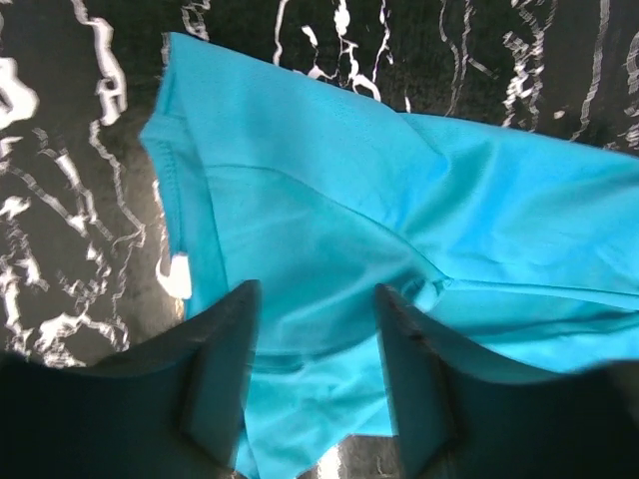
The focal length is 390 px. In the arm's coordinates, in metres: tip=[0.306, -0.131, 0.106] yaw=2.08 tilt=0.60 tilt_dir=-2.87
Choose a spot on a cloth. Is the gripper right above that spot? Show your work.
Cloth: pixel (310, 190)
Spot straight below the gripper: (293, 229)
Error right in the image ≈ 0.008 m
Error up in the image ≈ 0.027 m
Image right, in the arm's axes = (cos(yaw), sin(yaw)) = (cos(2.08), sin(2.08)) = (-0.487, 0.873)
Image up, in the arm's axes = (-sin(yaw), cos(yaw)) = (-0.873, -0.487)
Move = error right · image right + error up · image up = 0.008 · (-0.487, 0.873) + 0.027 · (-0.873, -0.487) = (-0.027, -0.006) m
New position = tip + move = (0.306, -0.131) + (-0.027, -0.006) = (0.279, -0.137) m
Distance to move = √((-0.027)² + (-0.006)²) = 0.028 m
Lined up (within 0.02 m)? 0.028 ≥ 0.02, so no
